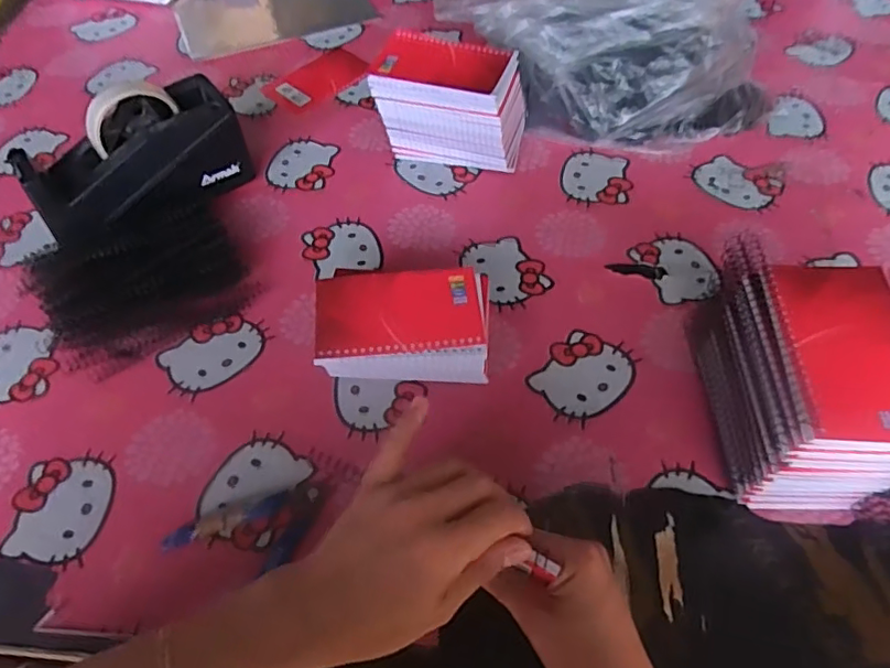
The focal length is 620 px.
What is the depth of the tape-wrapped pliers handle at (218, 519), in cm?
44.1
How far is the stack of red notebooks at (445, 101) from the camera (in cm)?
65.1
